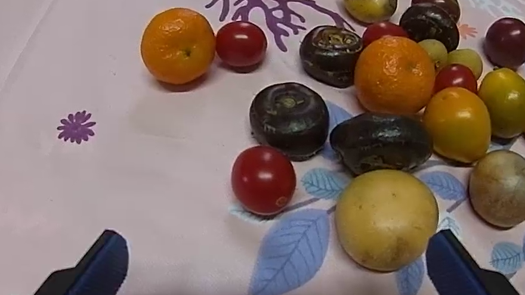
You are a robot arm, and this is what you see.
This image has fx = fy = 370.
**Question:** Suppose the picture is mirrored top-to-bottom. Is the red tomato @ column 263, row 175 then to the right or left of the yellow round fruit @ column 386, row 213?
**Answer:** left

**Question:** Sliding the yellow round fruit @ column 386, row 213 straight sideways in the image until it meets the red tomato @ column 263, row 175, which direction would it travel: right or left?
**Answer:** left

